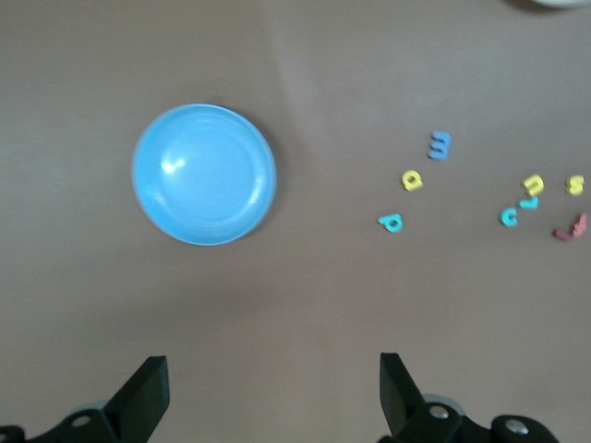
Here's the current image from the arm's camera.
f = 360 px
Question: how much further does the gripper need to advance to be level with the blue plate near (x=204, y=177)
Report lengths in centimetres.
Answer: ~36.5 cm

Question: How far is the blue plate near (x=204, y=177) from the tool's pointing line, up or down, in the wrist camera image (centimetres)?
Answer: up by 10.0 cm

Question: gripper has to go right for the blue plate near (x=204, y=177)?
Answer: no

